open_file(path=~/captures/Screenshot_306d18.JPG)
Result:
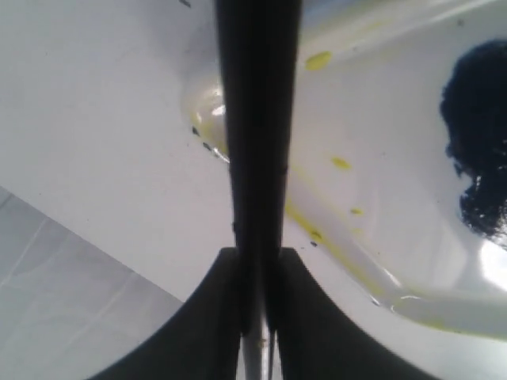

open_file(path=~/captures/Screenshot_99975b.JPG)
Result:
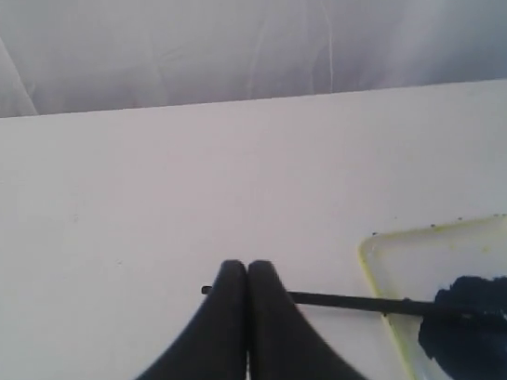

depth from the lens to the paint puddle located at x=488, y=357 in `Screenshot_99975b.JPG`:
16in
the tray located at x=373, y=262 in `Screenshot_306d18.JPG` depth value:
8in
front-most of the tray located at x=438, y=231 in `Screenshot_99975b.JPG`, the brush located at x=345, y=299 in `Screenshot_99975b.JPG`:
the brush
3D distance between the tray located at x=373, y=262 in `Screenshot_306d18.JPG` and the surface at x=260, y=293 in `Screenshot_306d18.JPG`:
4in
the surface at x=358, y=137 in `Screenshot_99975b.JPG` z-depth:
28in
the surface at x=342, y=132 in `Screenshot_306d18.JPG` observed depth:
5in
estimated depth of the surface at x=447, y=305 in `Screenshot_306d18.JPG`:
8in
